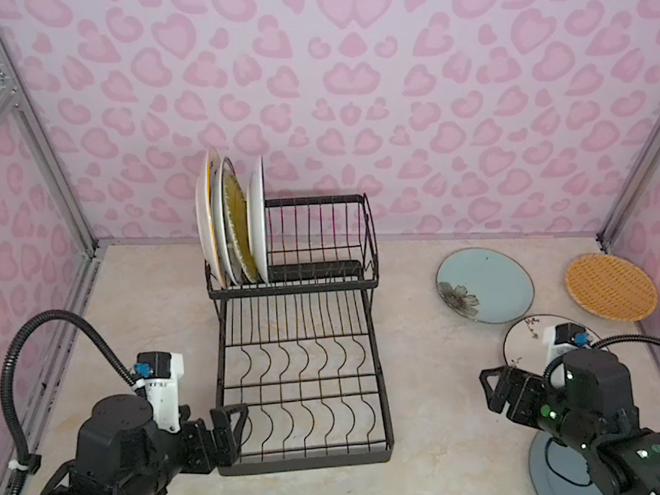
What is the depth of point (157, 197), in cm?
117.2
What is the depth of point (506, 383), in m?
0.722
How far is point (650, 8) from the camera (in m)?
0.890
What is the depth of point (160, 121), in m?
1.039
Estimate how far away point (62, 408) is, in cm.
99.0
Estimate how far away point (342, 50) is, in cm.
94.7
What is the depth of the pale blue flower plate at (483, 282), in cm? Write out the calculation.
Edges: (435, 270), (531, 294)
Real size ≈ 20.1 cm
Size in the image = sqrt((531 - 435)^2 + (294 - 270)^2) = 99 px
Focal length ≈ 540 px
Distance from the camera = focal length * real size / size in the image = 540 * 20.1 / 99 = 109.6 cm
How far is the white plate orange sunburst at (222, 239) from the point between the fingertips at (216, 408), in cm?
23.1
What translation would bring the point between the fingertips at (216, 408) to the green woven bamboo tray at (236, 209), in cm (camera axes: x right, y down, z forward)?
1.7, -27.1, 6.0
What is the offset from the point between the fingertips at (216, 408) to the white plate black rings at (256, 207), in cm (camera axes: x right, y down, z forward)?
4.5, -27.5, 6.5
